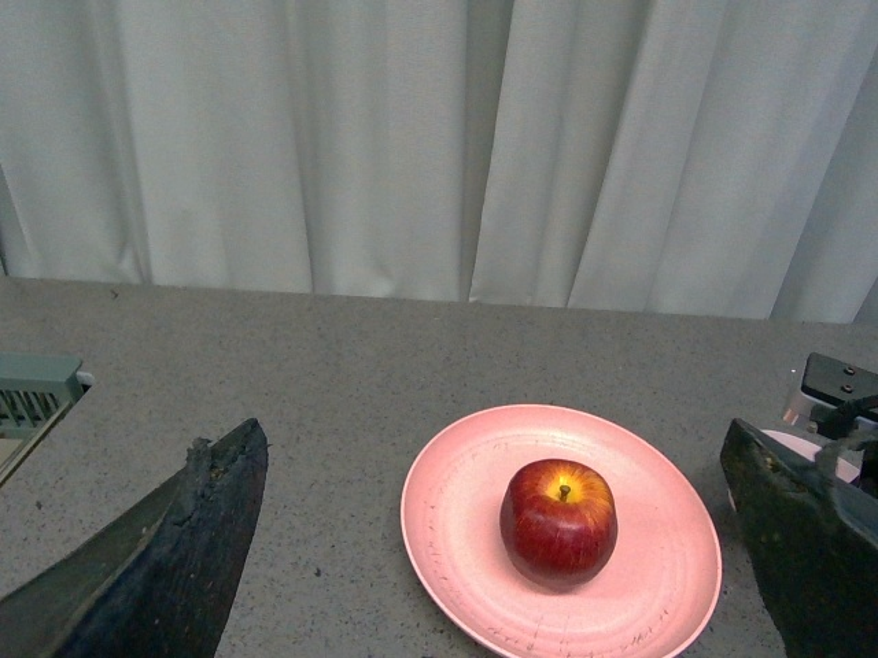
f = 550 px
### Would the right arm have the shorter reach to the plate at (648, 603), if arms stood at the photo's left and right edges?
yes

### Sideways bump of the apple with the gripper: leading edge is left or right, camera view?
right

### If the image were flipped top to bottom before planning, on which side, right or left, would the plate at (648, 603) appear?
right

